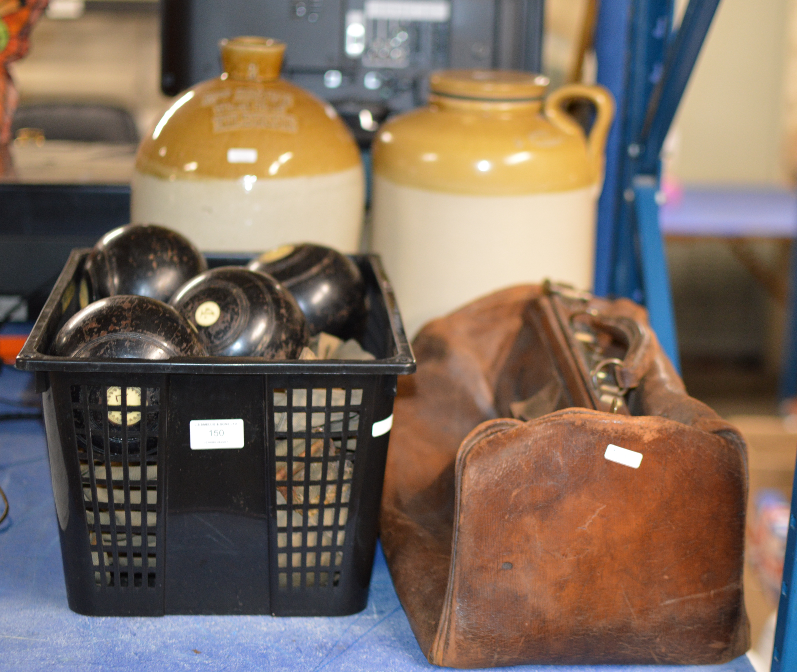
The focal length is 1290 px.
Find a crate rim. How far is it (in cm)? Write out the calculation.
Pixel: (210, 362)
Endpoints: (25, 343), (411, 346)
Apparent span = sqrt((411 - 25)^2 + (346 - 343)^2) = 386 px
Physical span: about 30.4 cm
Depth = focal length * physical span / apparent span = 1290 * 30.4 / 386 = 101.6 cm
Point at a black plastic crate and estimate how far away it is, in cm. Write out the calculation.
Pixel: (218, 495)
Endpoints: (52, 476), (383, 460)
Apparent span = sqrt((383 - 52)^2 + (476 - 460)^2) = 331 px
Physical span: about 27.6 cm
Depth = focal length * physical span / apparent span = 1290 * 27.6 / 331 = 107.6 cm
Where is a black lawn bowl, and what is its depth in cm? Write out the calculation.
Pixel: (125, 342)
Endpoints: (111, 453), (135, 297)
Apparent span = sqrt((135 - 111)^2 + (453 - 297)^2) = 158 px
Physical span: about 12.9 cm
Depth = focal length * physical span / apparent span = 1290 * 12.9 / 158 = 105.3 cm
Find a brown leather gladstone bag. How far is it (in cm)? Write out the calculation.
Pixel: (560, 494)
Endpoints: (442, 318), (678, 662)
Apparent span = sqrt((678 - 442)^2 + (662 - 318)^2) = 417 px
Physical span: about 33.7 cm
Depth = focal length * physical span / apparent span = 1290 * 33.7 / 417 = 104.3 cm
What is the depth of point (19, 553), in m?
1.194
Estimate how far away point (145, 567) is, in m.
1.083
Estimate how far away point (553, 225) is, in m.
1.460
